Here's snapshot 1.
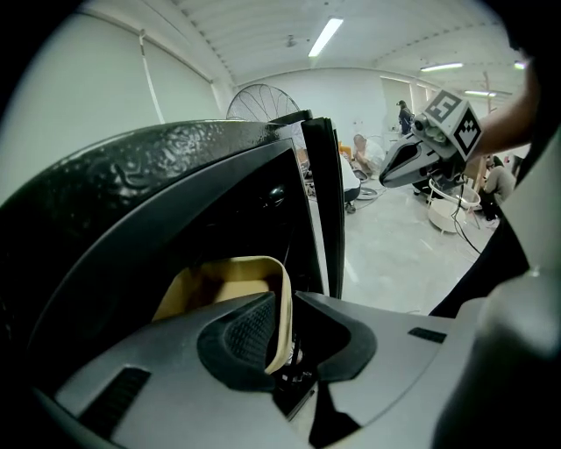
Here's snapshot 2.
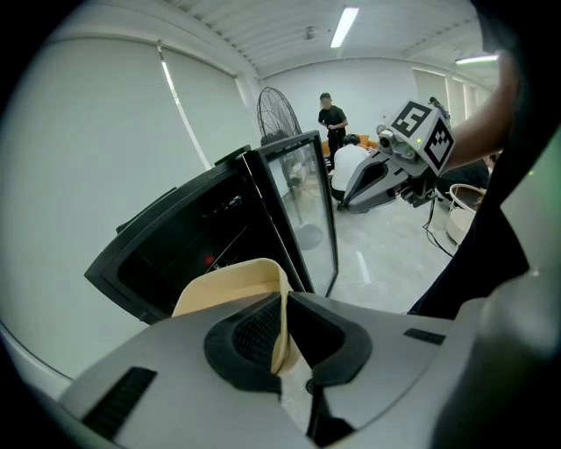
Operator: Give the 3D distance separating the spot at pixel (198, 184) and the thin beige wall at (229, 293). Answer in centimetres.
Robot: 20.4 cm
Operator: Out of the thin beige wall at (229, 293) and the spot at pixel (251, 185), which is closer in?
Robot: the thin beige wall at (229, 293)
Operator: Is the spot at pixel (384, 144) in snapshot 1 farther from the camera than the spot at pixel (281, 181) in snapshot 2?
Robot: yes
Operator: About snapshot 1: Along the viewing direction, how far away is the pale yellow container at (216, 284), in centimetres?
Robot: 15.7 cm
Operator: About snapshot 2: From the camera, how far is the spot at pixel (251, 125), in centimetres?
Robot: 211.5 cm
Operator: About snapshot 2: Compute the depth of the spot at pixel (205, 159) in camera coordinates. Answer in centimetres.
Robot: 116.6 cm
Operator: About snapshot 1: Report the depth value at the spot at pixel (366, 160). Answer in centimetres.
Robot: 205.4 cm
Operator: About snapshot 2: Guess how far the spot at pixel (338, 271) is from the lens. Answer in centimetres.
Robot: 105.9 cm
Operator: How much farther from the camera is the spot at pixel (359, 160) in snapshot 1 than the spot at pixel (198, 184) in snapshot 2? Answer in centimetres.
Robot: 201.4 cm
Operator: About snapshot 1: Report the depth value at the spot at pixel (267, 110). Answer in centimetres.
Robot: 74.5 cm
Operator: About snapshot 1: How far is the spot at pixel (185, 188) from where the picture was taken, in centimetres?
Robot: 4.0 cm
